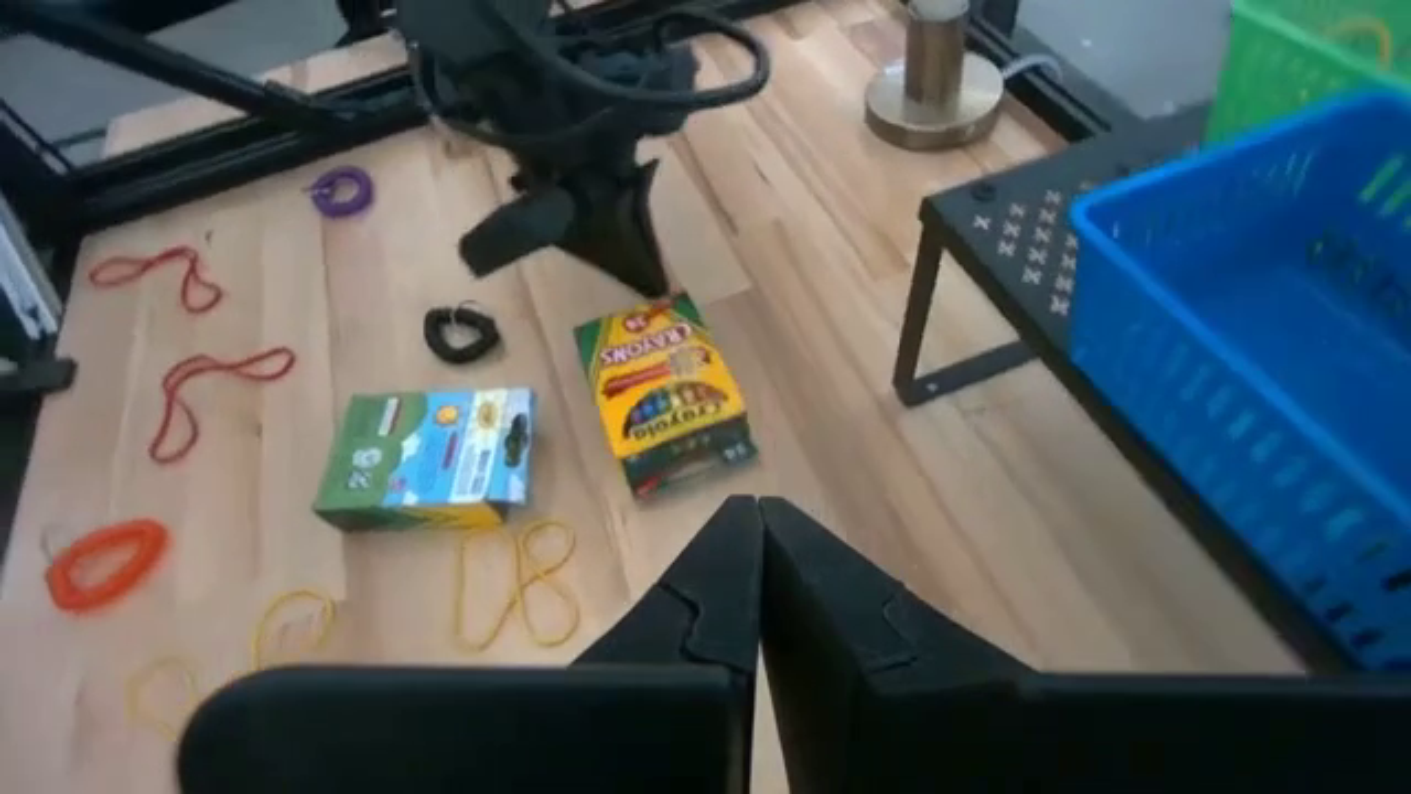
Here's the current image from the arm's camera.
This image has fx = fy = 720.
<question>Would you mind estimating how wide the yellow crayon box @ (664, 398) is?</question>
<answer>Approx. 6.9 cm.</answer>
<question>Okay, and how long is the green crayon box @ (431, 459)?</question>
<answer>Approx. 11.3 cm.</answer>
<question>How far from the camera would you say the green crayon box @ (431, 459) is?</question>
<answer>Approx. 37.9 cm.</answer>
